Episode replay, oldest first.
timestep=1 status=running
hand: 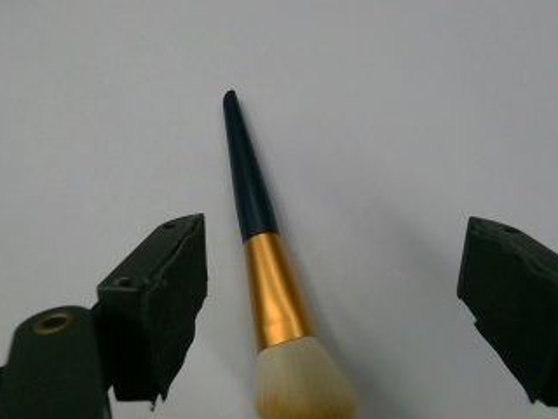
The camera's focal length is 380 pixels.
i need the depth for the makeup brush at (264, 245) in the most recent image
15.7 cm

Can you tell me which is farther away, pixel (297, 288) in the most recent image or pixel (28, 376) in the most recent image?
pixel (297, 288) in the most recent image

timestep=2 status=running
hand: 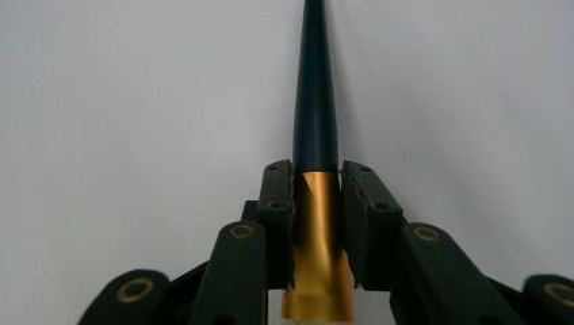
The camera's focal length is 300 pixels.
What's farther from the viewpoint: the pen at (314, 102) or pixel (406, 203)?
pixel (406, 203)

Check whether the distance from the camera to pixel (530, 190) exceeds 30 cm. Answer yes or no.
no

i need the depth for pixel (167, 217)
13.0 cm

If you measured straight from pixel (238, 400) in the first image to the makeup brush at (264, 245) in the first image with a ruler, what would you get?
6.0 cm

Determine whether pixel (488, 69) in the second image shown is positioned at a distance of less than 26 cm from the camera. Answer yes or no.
yes

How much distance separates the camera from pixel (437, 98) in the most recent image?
13.1 cm

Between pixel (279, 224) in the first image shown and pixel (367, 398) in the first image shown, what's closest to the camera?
pixel (367, 398) in the first image shown

